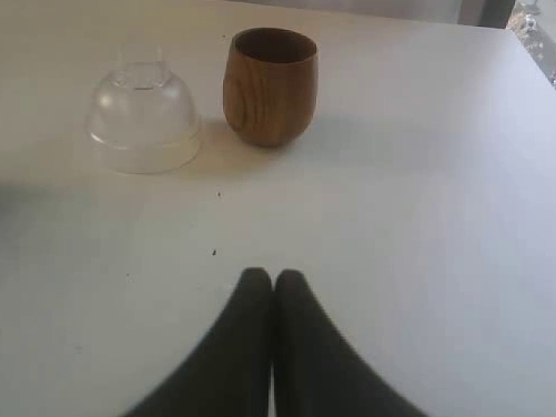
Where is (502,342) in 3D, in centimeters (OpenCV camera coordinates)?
(12.3, 7.3, 31.1)

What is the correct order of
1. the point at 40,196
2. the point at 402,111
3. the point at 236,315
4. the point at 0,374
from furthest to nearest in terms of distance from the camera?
the point at 402,111 > the point at 40,196 > the point at 0,374 > the point at 236,315

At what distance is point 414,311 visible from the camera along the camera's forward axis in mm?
322

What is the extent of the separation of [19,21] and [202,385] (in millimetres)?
615

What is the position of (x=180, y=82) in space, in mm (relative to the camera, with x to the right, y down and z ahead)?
(-75, -97, 415)

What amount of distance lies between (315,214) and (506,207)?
5.67 inches

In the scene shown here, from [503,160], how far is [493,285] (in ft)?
0.501

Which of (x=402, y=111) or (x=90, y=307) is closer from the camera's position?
(x=90, y=307)

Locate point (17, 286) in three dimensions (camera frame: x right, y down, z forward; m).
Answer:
(-0.146, 0.044, 0.308)

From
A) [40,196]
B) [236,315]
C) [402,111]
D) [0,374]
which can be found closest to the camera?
[236,315]

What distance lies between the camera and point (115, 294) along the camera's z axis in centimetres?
31.0

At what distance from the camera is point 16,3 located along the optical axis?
0.613 meters

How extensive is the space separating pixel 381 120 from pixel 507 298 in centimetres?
20.8

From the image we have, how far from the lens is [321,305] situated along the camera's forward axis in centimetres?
31.8

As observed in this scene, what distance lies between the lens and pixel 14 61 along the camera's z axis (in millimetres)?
509

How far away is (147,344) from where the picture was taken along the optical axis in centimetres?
28.8

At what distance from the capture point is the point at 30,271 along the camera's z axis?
31.8 centimetres

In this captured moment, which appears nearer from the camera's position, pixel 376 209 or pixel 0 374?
pixel 0 374

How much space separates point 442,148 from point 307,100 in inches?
5.12

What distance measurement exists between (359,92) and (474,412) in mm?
329

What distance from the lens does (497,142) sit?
18.84 inches

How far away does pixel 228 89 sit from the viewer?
41.4 centimetres

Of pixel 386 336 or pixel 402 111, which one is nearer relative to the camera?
pixel 386 336
